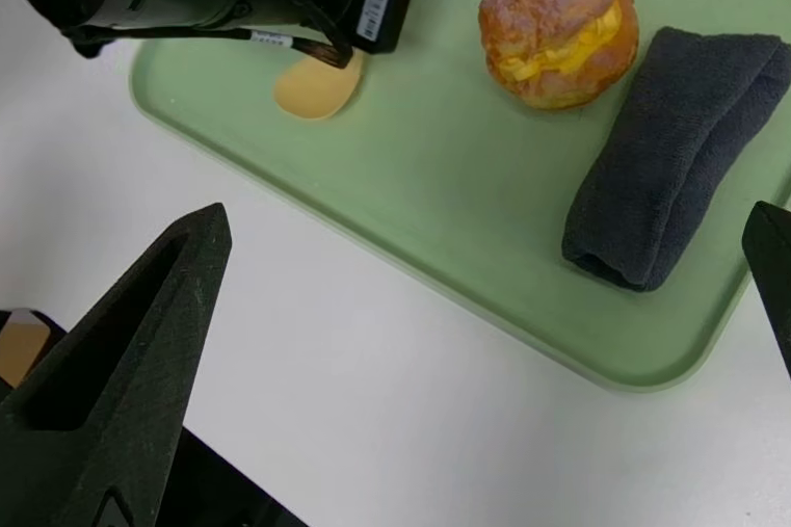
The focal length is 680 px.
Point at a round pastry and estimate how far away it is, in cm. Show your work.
Pixel: (557, 17)
Endpoints: (481, 41), (634, 9)
Size in pixels = √((634 − 481)² + (41 − 9)²) = 156 px
Physical size ≈ 7.3 cm
Depth = focal length × physical size ÷ size in pixels = 680 × 7.3 ÷ 156 = 31.8 cm
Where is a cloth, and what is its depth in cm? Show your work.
Pixel: (709, 84)
Endpoints: (616, 121), (723, 175)
Size in pixels = √((723 − 616)² + (175 − 121)²) = 120 px
Physical size ≈ 5.3 cm
Depth = focal length × physical size ÷ size in pixels = 680 × 5.3 ÷ 120 = 30.0 cm
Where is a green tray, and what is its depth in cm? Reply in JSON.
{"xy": [442, 169], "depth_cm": 36.5}
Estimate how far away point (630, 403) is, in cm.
31.7
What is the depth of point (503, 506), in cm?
32.4
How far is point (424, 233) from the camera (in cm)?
36.2
